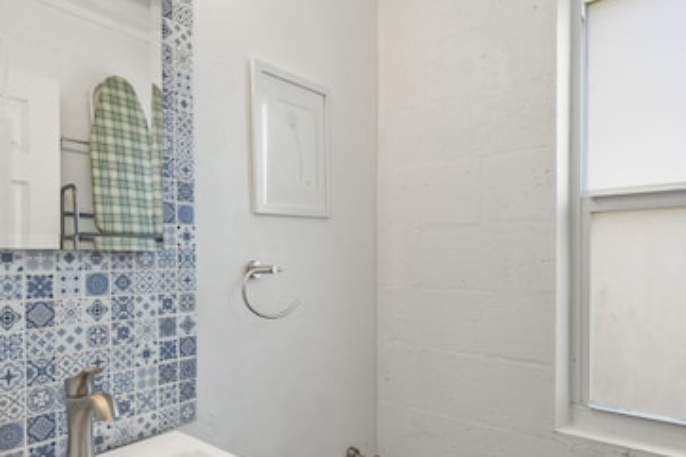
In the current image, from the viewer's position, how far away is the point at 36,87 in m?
0.91

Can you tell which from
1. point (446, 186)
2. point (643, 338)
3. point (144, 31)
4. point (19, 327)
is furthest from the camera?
point (446, 186)

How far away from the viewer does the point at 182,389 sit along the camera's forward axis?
1117 millimetres

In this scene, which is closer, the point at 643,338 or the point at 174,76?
the point at 174,76

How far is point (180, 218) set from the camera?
1147 millimetres

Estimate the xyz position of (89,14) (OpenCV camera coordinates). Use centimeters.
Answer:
(-54, -45, 101)

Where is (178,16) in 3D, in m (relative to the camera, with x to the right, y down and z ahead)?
(-0.40, -0.51, 1.17)

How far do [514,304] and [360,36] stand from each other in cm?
106

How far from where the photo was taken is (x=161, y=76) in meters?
1.11

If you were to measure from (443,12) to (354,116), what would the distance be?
0.44m

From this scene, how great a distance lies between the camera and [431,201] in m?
1.66

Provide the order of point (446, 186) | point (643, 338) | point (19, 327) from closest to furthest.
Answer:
point (19, 327) → point (643, 338) → point (446, 186)

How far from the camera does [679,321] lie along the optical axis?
1337 mm

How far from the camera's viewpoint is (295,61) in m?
1.48

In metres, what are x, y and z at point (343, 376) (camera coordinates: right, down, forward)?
(0.00, 0.51, 1.60)

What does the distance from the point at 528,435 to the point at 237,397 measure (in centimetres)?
88

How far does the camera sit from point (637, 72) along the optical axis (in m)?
1.46

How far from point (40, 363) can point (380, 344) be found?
3.80ft

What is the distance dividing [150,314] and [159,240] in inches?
6.8

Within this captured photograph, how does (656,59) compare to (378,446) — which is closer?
(656,59)

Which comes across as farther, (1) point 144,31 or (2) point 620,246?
(2) point 620,246

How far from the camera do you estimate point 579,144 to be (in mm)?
1506

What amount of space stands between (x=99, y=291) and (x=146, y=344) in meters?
0.16
